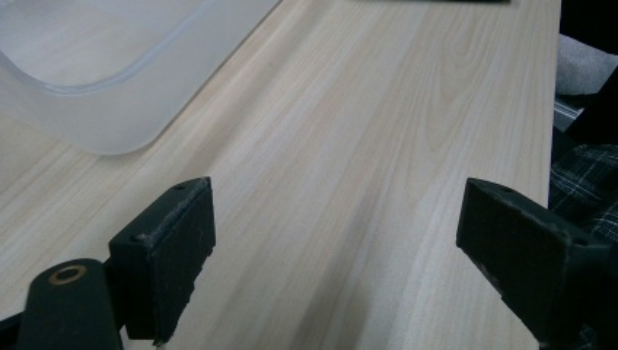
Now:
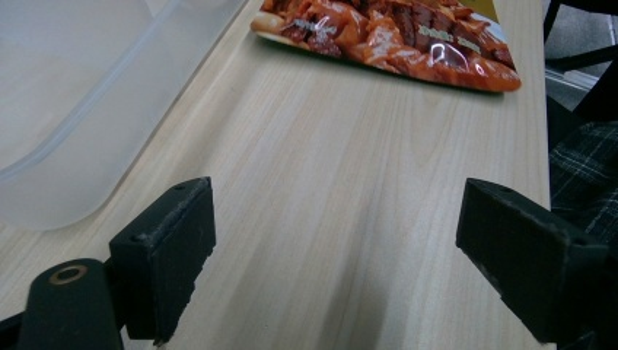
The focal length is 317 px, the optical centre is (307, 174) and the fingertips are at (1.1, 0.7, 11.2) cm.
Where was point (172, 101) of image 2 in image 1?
[218, 66]
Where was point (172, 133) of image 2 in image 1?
[214, 94]
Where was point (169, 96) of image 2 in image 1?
[215, 62]
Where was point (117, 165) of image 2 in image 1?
[167, 110]
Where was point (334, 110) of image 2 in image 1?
[359, 92]
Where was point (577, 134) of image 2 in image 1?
[572, 155]
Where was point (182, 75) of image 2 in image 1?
[227, 47]
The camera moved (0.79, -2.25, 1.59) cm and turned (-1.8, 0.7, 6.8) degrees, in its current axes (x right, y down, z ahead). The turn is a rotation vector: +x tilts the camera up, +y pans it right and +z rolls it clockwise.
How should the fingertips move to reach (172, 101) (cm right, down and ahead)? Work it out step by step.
Same point in image 1: (218, 66)
Lens distortion: small
Without the rotation = (218, 66) rotated by (1.8, -0.7, -6.8) degrees = (200, 66)
Disparity in y = 66 - 101 = -35 px
Pixels from centre = 66 - 174 = -108 px
Depth = (focal length * move down - pixels from centre * move ahead) / disparity = (317 * (-2.25) - (-108) * 1.59) / (-35) = (-713.25 - (-171.72)) / (-35) = -541.53 / (-35) = 15.5 cm
Right of the camera = (x - centre x) * depth / focal length = (172 - 307) * 15.5 / 317 = -6.6 cm
Down from the camera = (y - centre y) * depth / focal length = (101 - 174) * 15.5 / 317 = -3.6 cm
From the fingertips = (right, down, depth) - fingertips = (-6.6, -3.6, 15.5) - (1.1, 0.7, 11.2) = (-7.7, -4.3, 4.3) cm
Would the fingertips close on that exact spot? no
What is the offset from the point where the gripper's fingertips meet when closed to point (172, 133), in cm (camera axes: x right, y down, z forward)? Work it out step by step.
Same point in image 1: (214, 94)
Lens distortion: small
Without the rotation = (214, 94) rotated by (1.8, -0.7, -6.8) degrees = (199, 95)
Disparity in y = 95 - 133 = -38 px
Pixels from centre = 95 - 174 = -79 px
Depth = (focal length * move down - pixels from centre * move ahead) / disparity = (317 * (-2.25) - (-79) * 1.59) / (-38) = (-713.25 - (-125.61)) / (-38) = -587.64 / (-38) = 15.5 cm
Right of the camera = (x - centre x) * depth / focal length = (172 - 307) * 15.5 / 317 = -6.6 cm
Down from the camera = (y - centre y) * depth / focal length = (133 - 174) * 15.5 / 317 = -2.0 cm
From the fingertips = (right, down, depth) - fingertips = (-6.6, -2.0, 15.5) - (1.1, 0.7, 11.2) = (-7.7, -2.7, 4.3) cm
Would the fingertips close on that exact spot? no
